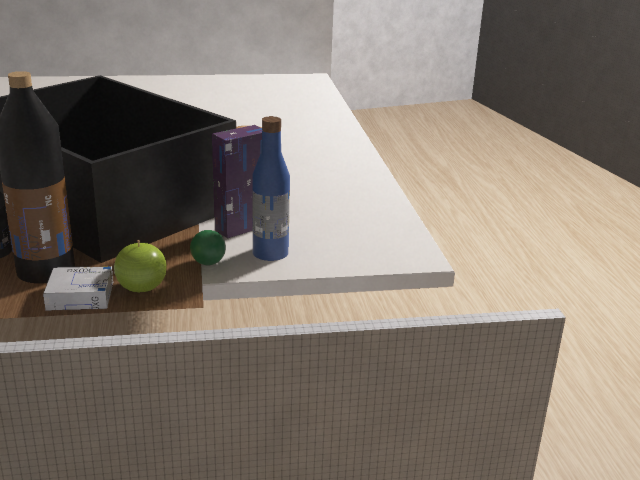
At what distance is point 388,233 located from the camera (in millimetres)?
1412

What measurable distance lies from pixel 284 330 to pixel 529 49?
3561 mm

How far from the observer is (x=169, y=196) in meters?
1.345

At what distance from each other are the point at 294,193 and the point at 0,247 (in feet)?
1.799

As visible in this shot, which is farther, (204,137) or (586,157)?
(586,157)

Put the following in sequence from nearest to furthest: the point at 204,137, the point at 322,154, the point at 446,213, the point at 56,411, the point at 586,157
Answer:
1. the point at 56,411
2. the point at 204,137
3. the point at 322,154
4. the point at 446,213
5. the point at 586,157

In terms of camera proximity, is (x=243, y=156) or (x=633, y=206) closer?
(x=243, y=156)

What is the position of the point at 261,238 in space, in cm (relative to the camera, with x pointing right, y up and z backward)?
(-9.4, 0.2, -129.2)

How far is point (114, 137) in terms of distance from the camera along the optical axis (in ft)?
5.453

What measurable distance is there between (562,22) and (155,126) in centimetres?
284.4

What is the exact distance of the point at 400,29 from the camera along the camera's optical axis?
429.4 centimetres

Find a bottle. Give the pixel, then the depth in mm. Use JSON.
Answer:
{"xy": [33, 184], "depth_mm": 1145}

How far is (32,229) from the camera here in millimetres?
1175

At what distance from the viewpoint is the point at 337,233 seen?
4.610 ft

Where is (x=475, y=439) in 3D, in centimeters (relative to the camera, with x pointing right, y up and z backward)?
(19.5, -25.0, -100.3)

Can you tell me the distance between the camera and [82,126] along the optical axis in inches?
64.35

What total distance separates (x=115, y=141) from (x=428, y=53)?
305.6cm

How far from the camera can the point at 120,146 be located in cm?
165.8
